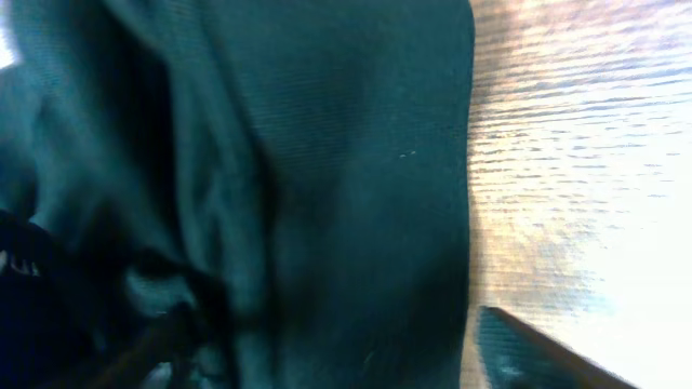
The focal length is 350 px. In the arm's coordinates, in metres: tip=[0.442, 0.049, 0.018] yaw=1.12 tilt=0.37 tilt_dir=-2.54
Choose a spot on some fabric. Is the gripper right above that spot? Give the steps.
Fabric: at (234, 131)
Spot straight below the gripper: (362, 286)
Error right in the image ≈ -0.045 m
Error up in the image ≈ 0.048 m
Image right, in the arm's axes = (cos(yaw), sin(yaw)) = (cos(1.12), sin(1.12)) = (0.436, 0.900)
Image up, in the arm's axes = (-sin(yaw), cos(yaw)) = (-0.900, 0.436)
Move = error right × image right + error up × image up = -0.045 × (0.436, 0.900) + 0.048 × (-0.900, 0.436) = (-0.063, -0.020) m
Goal = tip + move = (0.442, 0.049) + (-0.063, -0.020) = (0.379, 0.029) m
Distance to move = √((-0.063)² + (-0.020)²) = 0.066 m
Lined up (within 0.02 m)? 0.066 ≥ 0.02, so no
